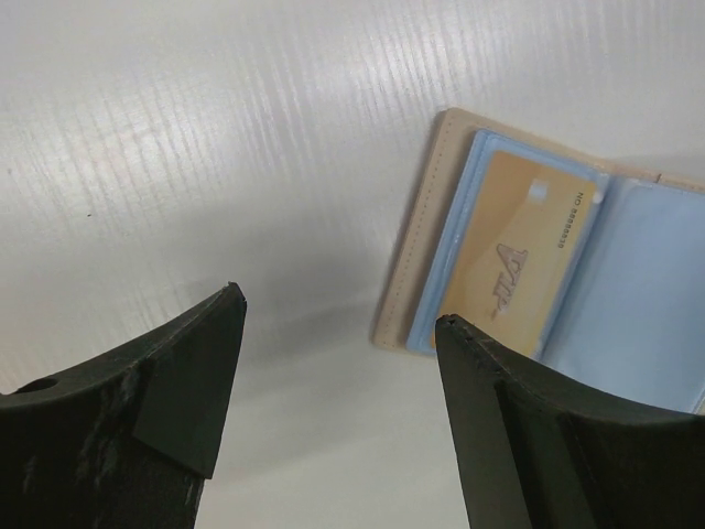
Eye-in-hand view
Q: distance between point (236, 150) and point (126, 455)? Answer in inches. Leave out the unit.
4.5

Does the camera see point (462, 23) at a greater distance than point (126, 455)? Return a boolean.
true

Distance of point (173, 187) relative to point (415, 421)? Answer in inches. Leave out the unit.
5.9

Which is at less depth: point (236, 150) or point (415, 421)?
point (236, 150)

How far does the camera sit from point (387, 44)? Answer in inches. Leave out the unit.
6.3

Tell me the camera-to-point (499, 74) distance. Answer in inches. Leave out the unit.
6.7

